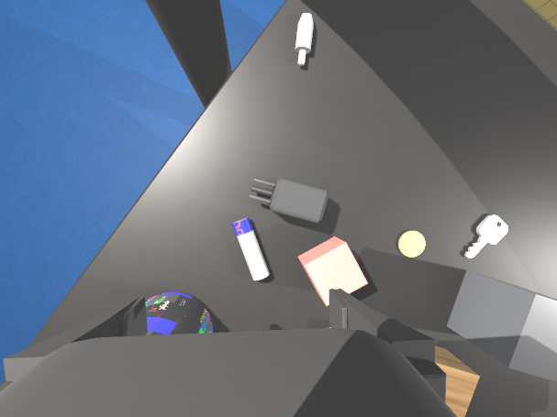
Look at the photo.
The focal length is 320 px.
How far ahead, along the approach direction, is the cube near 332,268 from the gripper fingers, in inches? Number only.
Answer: 3.7
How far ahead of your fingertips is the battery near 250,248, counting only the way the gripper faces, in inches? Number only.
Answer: 4.6
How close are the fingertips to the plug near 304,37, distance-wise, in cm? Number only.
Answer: 21.2
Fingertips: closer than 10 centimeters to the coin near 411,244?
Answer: No
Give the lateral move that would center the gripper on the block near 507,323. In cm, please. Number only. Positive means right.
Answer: +18.1
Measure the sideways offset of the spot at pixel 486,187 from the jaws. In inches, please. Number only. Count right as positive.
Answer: +8.0
